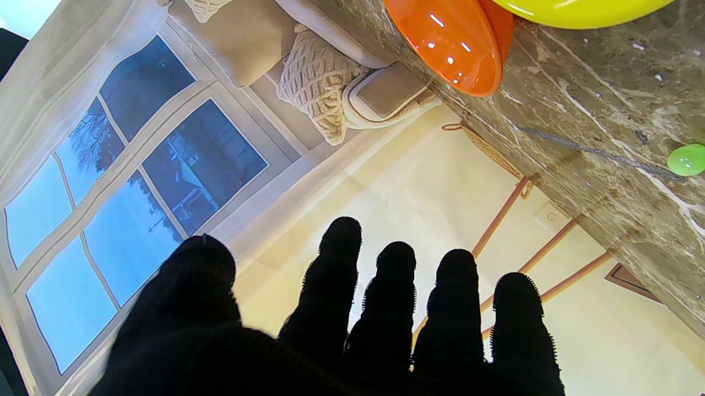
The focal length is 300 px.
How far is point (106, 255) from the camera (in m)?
0.612
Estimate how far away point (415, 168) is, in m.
0.520
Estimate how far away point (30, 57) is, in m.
0.726
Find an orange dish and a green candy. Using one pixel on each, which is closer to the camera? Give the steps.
Orange dish: pixel (457, 44), depth ≈ 26.4 cm
Green candy: pixel (686, 159), depth ≈ 18.2 cm
Depths: 18.2 < 26.4
Closer: green candy
